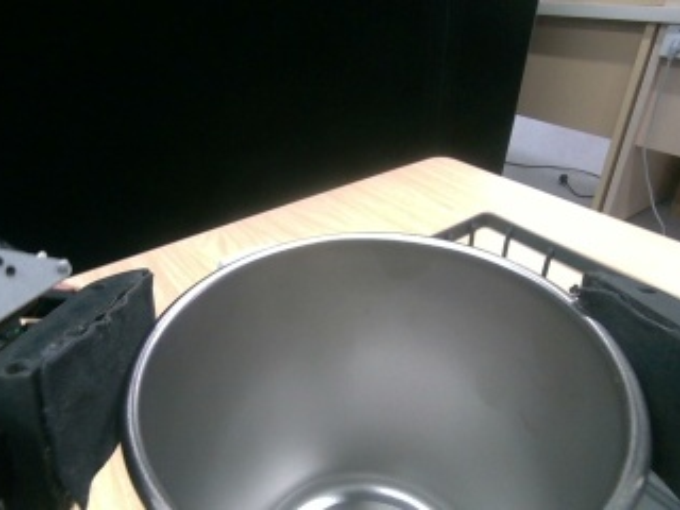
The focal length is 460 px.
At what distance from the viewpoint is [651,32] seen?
1373mm

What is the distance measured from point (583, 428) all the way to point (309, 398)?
0.193ft

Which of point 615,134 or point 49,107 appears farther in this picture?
point 615,134

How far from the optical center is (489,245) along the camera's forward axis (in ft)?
1.479

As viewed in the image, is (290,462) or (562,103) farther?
(562,103)

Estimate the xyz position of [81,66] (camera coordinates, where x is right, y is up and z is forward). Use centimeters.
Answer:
(-39.9, 29.0, 68.9)

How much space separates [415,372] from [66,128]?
78.3 centimetres

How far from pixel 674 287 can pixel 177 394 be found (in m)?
0.434

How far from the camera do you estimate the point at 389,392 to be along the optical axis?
4.53 inches

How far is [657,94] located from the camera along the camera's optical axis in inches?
56.83

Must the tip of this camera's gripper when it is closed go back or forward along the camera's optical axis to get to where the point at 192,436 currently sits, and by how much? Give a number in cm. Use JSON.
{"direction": "back", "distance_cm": 2.6}

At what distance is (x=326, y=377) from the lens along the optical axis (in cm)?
11.4

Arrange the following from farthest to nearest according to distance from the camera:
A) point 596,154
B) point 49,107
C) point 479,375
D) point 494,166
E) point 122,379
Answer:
point 596,154
point 494,166
point 49,107
point 479,375
point 122,379

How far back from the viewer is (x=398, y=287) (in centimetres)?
10.8

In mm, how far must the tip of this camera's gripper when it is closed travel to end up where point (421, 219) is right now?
394

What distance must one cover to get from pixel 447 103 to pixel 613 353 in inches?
57.19

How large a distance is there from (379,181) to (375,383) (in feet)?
1.584

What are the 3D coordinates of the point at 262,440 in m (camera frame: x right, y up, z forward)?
(-0.018, -0.042, 0.103)

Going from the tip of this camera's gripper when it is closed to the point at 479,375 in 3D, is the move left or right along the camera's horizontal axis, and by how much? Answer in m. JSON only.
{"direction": "right", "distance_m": 0.027}

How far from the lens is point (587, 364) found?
8.1cm

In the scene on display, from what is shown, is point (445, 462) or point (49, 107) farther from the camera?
point (49, 107)

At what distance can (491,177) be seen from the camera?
1.907ft

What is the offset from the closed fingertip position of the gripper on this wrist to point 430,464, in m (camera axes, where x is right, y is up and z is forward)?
(0.018, -0.044, -0.001)

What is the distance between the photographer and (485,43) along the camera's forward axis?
129.1cm

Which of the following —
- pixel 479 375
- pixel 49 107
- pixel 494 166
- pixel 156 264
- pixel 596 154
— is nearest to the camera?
pixel 479 375

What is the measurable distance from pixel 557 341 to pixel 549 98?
1.858m

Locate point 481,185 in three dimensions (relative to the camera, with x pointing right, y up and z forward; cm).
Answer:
(16.9, 8.3, 56.3)
